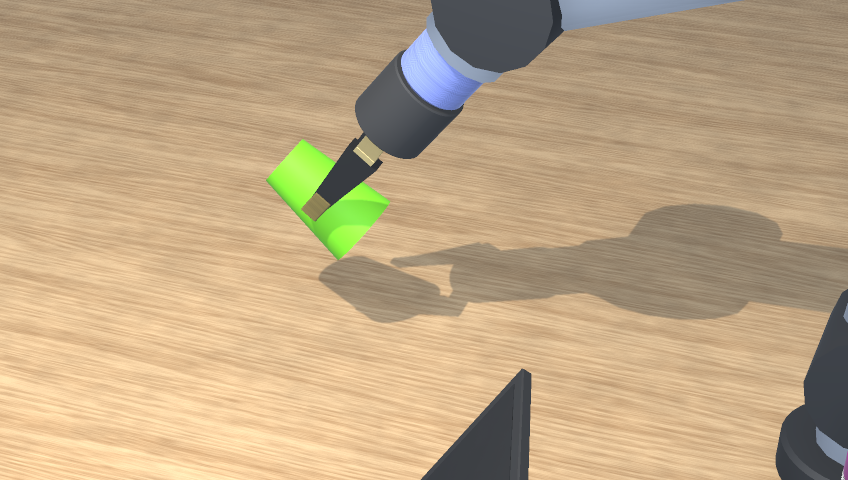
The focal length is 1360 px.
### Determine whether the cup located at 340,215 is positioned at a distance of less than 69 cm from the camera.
No

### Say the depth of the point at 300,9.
Approx. 203 cm

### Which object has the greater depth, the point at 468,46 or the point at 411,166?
The point at 411,166

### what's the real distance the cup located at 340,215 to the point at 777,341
Approx. 43 cm

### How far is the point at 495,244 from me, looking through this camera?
Approx. 143 cm

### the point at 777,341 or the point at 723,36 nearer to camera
The point at 777,341

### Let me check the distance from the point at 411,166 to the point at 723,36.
Approx. 63 cm

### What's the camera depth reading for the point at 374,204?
Approx. 121 cm

